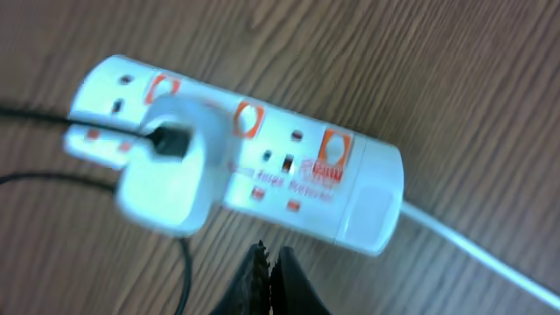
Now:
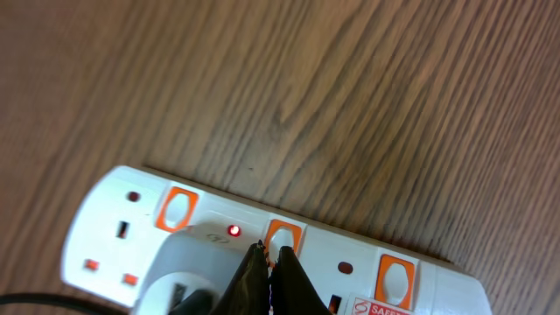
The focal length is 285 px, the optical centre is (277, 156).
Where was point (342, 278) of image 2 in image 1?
[295, 143]
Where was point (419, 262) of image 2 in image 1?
[354, 134]
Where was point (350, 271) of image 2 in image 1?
[301, 137]
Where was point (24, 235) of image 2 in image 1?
[28, 123]
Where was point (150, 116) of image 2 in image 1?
[139, 19]
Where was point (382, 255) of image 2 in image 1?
[327, 129]
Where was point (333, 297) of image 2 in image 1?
[288, 155]
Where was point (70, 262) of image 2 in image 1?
[73, 134]
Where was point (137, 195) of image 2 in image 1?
[130, 77]
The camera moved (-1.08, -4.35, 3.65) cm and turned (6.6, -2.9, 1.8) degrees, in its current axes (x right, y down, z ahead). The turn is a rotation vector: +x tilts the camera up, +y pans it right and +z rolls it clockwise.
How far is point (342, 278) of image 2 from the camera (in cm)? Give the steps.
In image 1: (295, 143)
Lens distortion: small
Without the rotation = (295, 143) rotated by (-6.6, 2.9, -1.8) degrees = (310, 175)
Shift in y = 175 − 278 = -103 px
Pixels from centre = 175 − 156 = 19 px
Depth = (focal length × move down − pixels from centre × move ahead) ÷ shift = (285 × (-4.35) − 19 × 3.65) ÷ (-103) = (-1239.75 − 69.35) ÷ (-103) = -1309.1 ÷ (-103) = 12.7 cm
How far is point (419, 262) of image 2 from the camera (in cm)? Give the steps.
In image 1: (354, 134)
Lens distortion: small
Without the rotation = (354, 134) rotated by (-6.6, 2.9, -1.8) degrees = (369, 164)
Shift in y = 164 − 262 = -98 px
Pixels from centre = 164 − 156 = 8 px
Depth = (focal length × move down − pixels from centre × move ahead) ÷ shift = (285 × (-4.35) − 8 × 3.65) ÷ (-98) = (-1239.75 − 29.2) ÷ (-98) = -1268.95 ÷ (-98) = 12.9 cm
